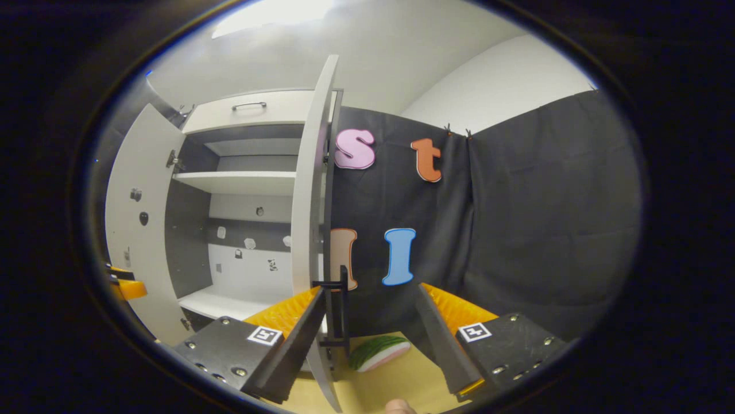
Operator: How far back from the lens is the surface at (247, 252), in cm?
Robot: 57.9 cm
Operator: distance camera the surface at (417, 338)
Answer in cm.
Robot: 78.6 cm
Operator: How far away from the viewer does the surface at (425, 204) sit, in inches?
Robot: 34.8 in
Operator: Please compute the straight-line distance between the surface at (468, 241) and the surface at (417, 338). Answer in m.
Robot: 0.696 m
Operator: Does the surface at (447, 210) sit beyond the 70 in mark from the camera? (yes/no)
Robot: No
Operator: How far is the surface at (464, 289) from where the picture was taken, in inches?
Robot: 33.5 in
